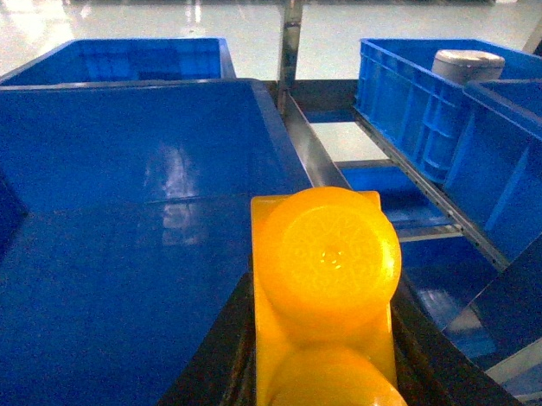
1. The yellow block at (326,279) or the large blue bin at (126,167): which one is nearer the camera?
The closer one is the yellow block.
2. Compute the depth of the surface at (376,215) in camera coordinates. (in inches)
It's about 2.7 in away.
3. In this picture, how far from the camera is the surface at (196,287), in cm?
Maybe 38.9 cm.
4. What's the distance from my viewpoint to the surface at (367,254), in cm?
Its depth is about 6.6 cm.
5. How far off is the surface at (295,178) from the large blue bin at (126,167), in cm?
About 29.2 cm apart.
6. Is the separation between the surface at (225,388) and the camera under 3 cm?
no
